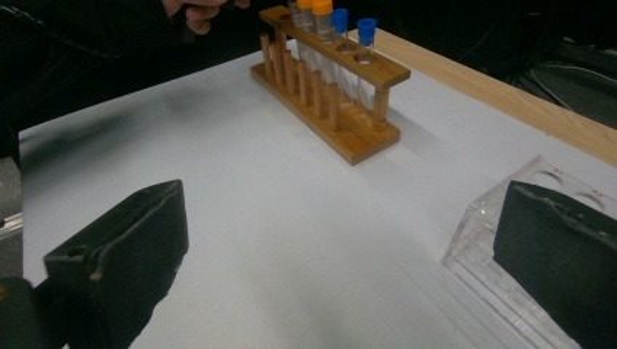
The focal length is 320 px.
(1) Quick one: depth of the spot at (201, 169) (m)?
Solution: 0.340 meters.
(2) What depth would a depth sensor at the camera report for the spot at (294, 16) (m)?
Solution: 0.365 meters.
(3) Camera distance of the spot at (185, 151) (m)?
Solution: 0.361 meters.
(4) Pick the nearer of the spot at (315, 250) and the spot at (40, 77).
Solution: The spot at (315, 250).
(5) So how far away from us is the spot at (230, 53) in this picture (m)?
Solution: 0.554 meters.
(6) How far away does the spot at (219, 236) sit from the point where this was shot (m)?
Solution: 0.278 meters.
